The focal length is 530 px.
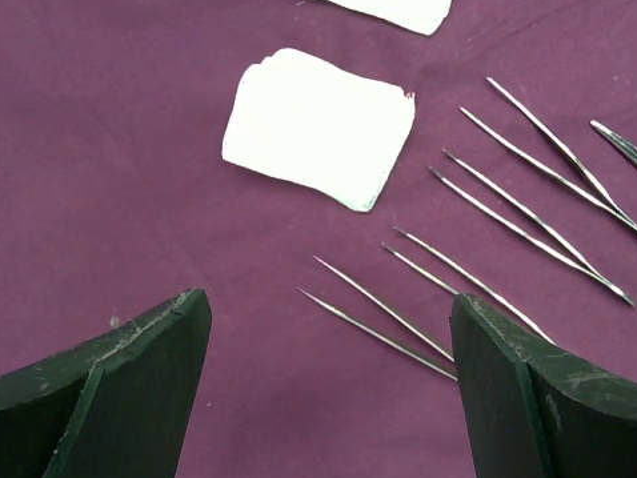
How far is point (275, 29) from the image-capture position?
0.23 meters

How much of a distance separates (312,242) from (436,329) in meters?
0.07

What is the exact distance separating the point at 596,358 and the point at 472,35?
0.15 m

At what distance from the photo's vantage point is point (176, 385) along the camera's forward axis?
0.415 feet

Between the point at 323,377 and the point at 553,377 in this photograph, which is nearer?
the point at 553,377

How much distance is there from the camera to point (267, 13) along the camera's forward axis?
0.23 meters

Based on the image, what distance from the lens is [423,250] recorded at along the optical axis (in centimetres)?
22.2

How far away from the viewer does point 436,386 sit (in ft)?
0.72

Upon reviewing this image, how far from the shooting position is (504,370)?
96 millimetres

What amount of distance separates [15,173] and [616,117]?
0.27 meters

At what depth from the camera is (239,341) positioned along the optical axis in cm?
23.5

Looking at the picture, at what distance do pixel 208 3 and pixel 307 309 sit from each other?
143 mm

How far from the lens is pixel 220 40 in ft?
0.77

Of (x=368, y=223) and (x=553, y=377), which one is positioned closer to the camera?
(x=553, y=377)

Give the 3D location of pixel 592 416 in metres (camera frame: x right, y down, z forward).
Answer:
(0.034, 0.022, 0.062)

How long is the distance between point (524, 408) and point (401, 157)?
0.15 meters

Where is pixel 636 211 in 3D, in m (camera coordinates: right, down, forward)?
(0.131, -0.012, 0.208)

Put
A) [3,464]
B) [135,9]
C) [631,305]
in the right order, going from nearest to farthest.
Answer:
[3,464], [631,305], [135,9]

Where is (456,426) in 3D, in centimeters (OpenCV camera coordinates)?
(5.9, 8.0, 21.9)

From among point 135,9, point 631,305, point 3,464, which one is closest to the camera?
point 3,464

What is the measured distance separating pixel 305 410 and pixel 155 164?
0.13 metres

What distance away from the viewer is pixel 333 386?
0.748ft

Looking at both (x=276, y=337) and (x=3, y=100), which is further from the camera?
(x=3, y=100)
